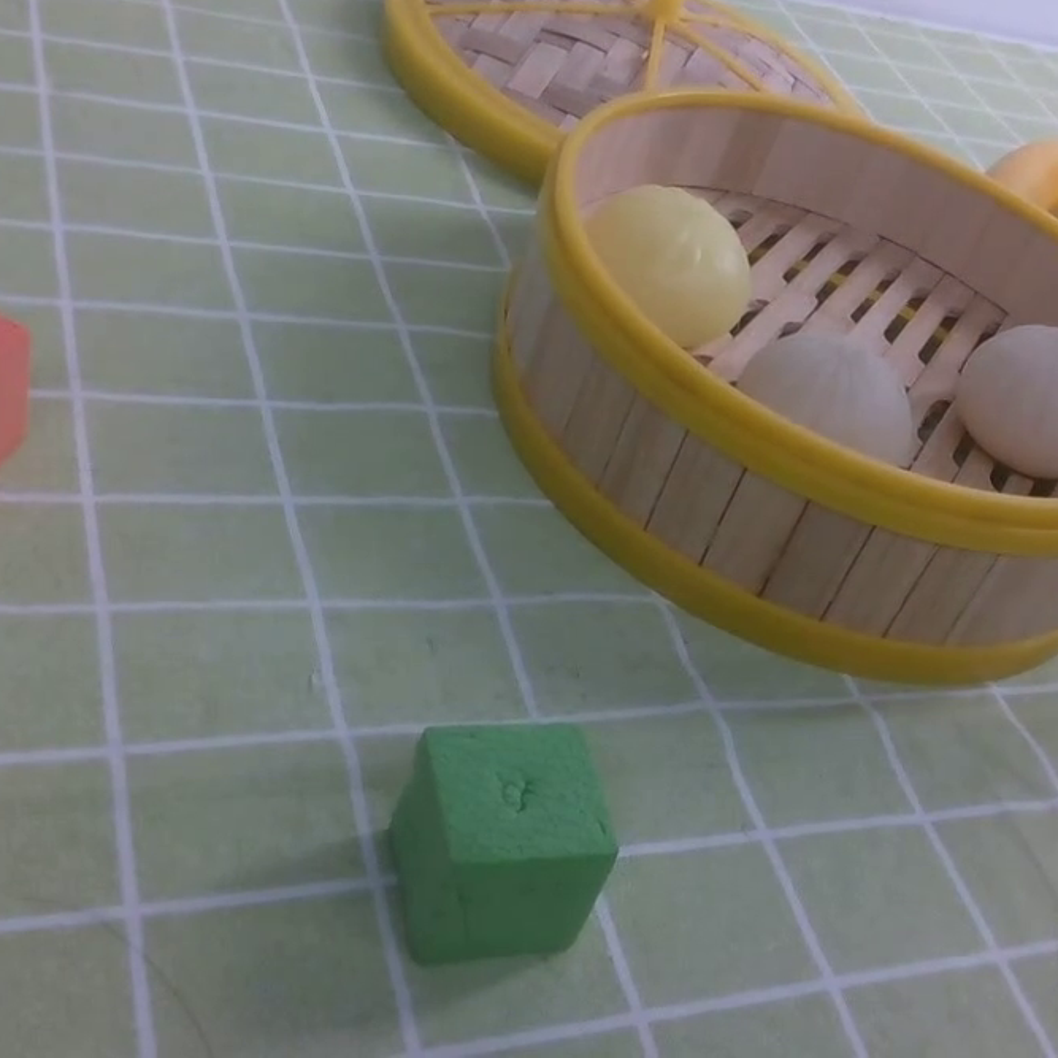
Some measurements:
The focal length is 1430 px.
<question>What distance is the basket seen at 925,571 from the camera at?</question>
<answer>37.4cm</answer>
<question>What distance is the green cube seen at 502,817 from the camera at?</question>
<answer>27.7cm</answer>
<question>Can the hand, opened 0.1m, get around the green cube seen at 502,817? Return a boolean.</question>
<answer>True</answer>
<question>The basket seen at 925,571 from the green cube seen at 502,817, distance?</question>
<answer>14.6cm</answer>
